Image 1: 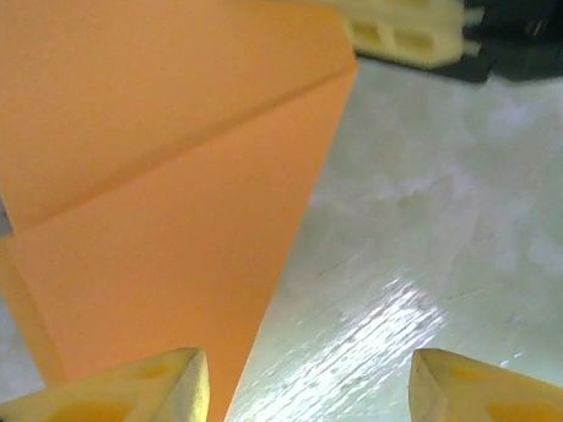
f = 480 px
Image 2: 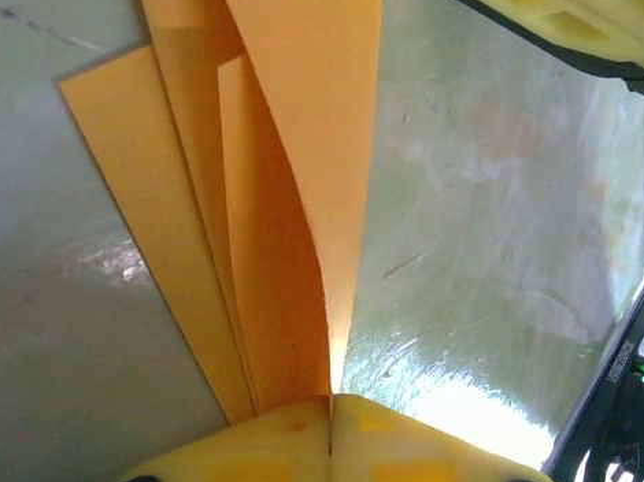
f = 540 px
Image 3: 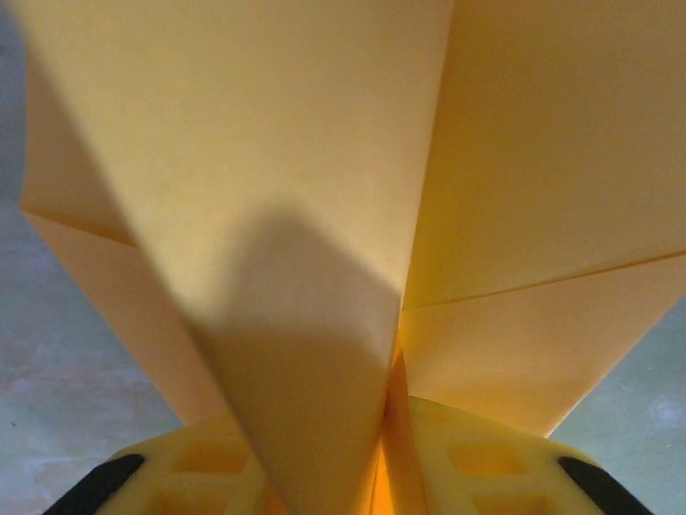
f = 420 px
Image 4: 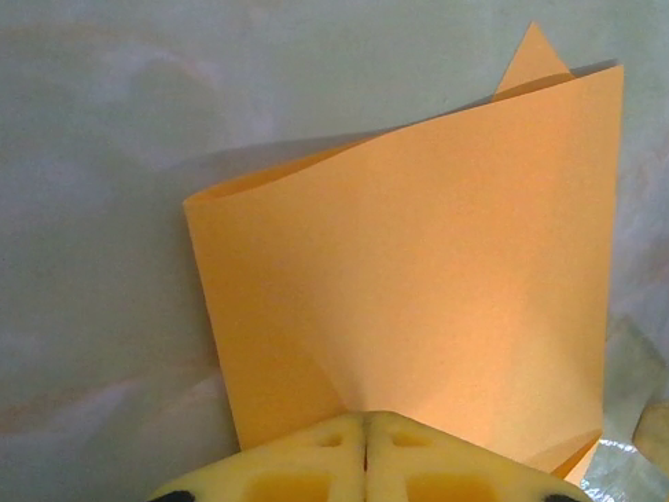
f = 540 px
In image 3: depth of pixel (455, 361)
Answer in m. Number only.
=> 0.082
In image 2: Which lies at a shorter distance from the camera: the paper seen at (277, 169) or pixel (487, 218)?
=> paper seen at (277, 169)
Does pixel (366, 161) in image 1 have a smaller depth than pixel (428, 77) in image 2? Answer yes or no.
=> No.
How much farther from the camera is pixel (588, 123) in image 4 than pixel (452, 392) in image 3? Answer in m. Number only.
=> 0.024
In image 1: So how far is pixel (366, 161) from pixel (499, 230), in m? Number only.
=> 0.058
